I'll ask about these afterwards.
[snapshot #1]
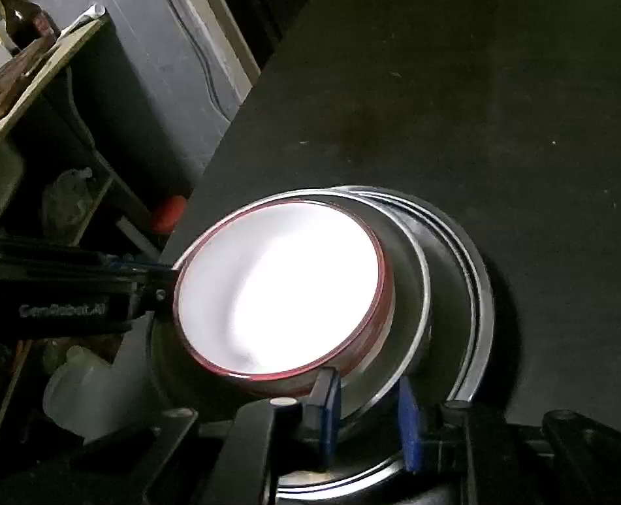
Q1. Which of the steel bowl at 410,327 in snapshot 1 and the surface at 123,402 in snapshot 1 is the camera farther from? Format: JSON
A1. {"estimate": "surface at 123,402 in snapshot 1"}

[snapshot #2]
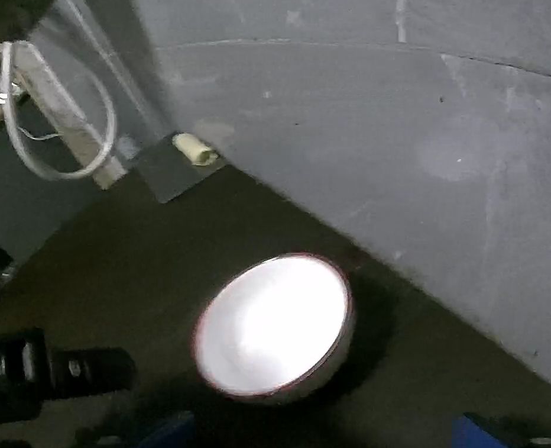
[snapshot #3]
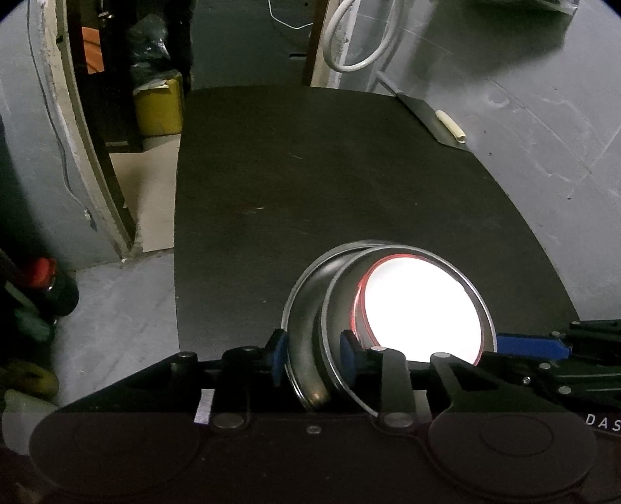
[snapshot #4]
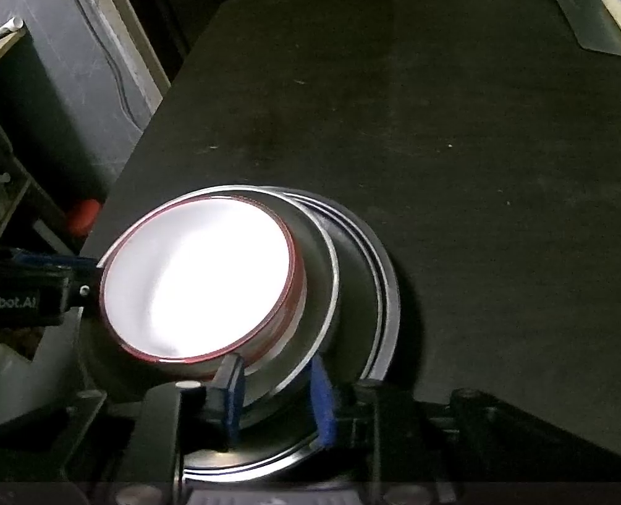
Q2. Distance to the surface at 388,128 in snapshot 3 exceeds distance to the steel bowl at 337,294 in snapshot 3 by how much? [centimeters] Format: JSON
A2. {"estimate_cm": 25.0}

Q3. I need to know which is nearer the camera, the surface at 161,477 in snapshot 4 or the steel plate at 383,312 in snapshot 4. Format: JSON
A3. {"estimate": "surface at 161,477 in snapshot 4"}

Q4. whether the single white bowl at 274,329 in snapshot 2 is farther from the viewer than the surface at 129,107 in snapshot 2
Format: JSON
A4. {"estimate": false}

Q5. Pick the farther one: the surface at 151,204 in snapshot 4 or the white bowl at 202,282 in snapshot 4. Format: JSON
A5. {"estimate": "surface at 151,204 in snapshot 4"}

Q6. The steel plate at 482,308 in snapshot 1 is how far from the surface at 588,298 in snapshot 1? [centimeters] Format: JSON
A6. {"estimate_cm": 7.2}

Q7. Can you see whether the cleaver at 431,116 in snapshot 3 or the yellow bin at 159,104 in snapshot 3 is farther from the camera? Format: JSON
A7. {"estimate": "yellow bin"}

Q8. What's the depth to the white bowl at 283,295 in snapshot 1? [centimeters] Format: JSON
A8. {"estimate_cm": 17.8}

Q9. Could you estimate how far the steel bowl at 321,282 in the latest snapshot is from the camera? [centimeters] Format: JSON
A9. {"estimate_cm": 17.5}

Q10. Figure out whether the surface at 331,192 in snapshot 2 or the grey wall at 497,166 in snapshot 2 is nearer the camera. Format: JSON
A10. {"estimate": "grey wall at 497,166 in snapshot 2"}

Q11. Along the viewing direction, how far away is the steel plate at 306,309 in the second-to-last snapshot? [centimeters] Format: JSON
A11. {"estimate_cm": 18.4}

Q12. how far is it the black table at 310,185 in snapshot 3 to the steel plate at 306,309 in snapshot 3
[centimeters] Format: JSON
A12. {"estimate_cm": 16.8}

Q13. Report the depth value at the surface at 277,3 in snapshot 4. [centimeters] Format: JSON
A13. {"estimate_cm": 49.5}

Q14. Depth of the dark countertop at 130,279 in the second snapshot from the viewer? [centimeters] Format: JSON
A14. {"estimate_cm": 37.4}

